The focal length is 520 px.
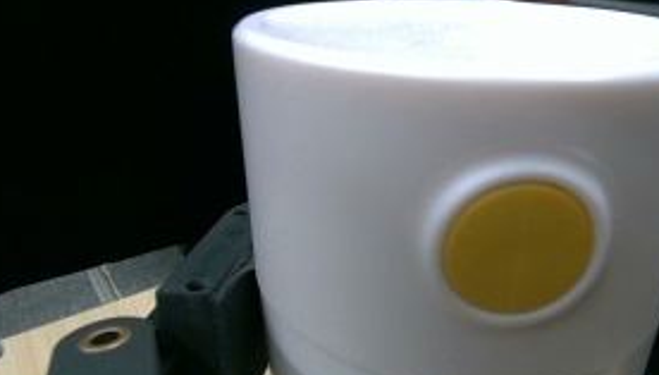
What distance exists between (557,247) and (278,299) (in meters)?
0.037

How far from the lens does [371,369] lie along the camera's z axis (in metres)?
0.063

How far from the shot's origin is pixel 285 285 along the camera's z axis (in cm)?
6.8

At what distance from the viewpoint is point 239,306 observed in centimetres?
7.8

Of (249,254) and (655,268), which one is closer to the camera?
(655,268)

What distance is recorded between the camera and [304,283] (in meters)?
0.064

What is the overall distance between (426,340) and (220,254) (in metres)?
0.038

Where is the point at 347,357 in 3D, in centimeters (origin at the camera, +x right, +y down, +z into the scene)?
(0.2, 2.1, 6.4)

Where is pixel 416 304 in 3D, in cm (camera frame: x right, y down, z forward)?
(1.0, 1.3, 5.7)

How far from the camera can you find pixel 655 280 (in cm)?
6.1

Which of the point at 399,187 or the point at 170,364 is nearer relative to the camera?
the point at 399,187

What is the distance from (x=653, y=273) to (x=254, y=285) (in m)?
0.056

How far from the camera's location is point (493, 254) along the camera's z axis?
0.053 meters

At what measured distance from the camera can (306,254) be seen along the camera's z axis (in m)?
0.062

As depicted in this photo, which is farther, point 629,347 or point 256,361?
point 256,361

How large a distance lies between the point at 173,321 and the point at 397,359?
33mm

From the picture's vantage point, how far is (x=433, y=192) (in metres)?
0.051

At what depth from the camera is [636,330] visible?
64 millimetres

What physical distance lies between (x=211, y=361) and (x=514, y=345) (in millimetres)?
42

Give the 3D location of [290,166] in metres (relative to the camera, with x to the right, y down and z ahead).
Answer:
(-0.004, -0.002, 0.059)
